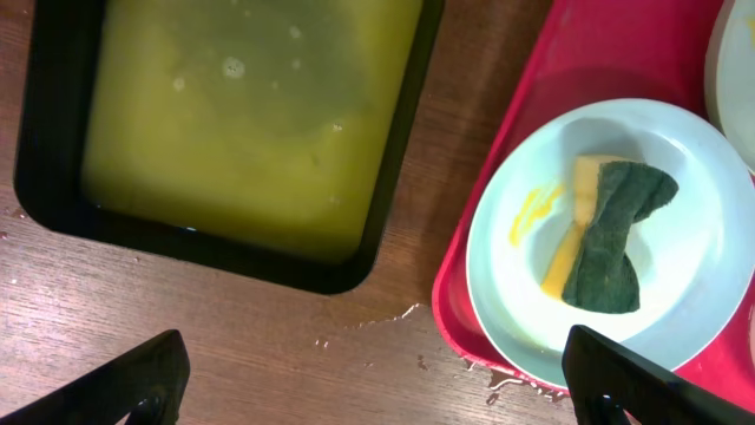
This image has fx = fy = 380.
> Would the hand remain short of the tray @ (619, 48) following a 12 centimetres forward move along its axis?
yep
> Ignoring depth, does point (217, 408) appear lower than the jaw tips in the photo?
yep
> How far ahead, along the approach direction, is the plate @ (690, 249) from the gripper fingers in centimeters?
approx. 15.1 centimetres
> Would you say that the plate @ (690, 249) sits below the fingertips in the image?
nope
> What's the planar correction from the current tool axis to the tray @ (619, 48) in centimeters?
right by 15.1 centimetres, up by 6.0 centimetres
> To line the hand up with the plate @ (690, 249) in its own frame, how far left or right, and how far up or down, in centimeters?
right by 21.3 centimetres, down by 6.4 centimetres
